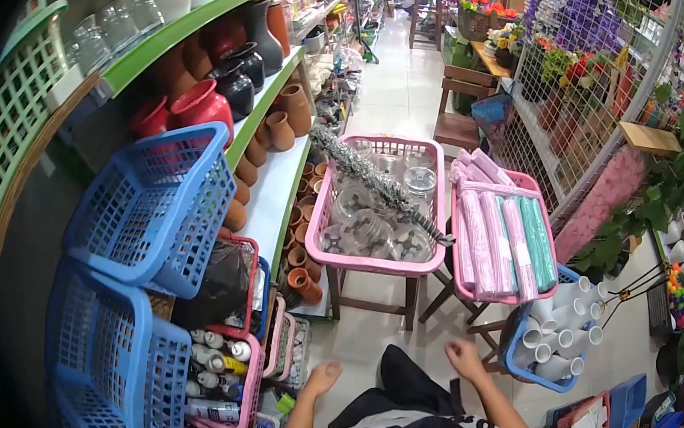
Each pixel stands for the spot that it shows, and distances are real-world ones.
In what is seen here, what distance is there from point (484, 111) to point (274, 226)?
126.6cm

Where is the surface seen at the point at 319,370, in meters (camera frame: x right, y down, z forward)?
(-0.063, 0.375, 0.549)

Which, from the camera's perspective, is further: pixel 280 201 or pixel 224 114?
pixel 280 201

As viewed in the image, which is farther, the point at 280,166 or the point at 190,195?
the point at 280,166

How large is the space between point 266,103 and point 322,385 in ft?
2.533

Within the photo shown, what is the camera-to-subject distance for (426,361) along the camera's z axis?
1.245 metres

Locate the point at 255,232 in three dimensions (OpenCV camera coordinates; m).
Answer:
(-0.324, 0.070, 0.941)

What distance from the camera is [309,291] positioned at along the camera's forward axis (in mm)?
1143

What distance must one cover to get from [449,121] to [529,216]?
1211mm

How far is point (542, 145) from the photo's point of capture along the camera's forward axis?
927 mm

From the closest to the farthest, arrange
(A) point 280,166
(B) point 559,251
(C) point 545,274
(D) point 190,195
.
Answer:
(D) point 190,195 → (C) point 545,274 → (B) point 559,251 → (A) point 280,166

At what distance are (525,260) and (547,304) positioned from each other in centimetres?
27.8

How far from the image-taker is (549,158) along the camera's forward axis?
873 millimetres

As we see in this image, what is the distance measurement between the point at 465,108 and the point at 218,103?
6.964 ft

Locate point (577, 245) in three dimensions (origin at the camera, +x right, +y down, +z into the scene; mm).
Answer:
(837, 125, 656)

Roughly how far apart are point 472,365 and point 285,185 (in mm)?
902

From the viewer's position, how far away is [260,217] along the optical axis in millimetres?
978

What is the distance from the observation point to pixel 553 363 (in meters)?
0.505

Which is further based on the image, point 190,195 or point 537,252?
point 537,252

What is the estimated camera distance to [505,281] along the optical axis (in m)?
0.522

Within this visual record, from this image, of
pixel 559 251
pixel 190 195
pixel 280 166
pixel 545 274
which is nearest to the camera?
pixel 190 195

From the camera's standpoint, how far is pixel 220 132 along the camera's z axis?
1.275ft

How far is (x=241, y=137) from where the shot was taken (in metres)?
0.632
